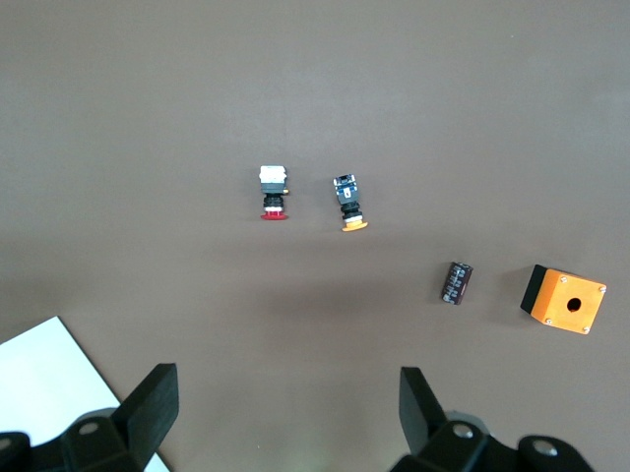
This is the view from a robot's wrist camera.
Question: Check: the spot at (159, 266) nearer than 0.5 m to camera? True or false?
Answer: False.

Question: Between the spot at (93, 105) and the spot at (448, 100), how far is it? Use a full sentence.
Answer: As the crow flies, the spot at (448, 100) to the spot at (93, 105) is 0.52 m.

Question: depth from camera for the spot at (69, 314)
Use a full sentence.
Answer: The distance between the lens and the spot at (69, 314) is 0.62 m.

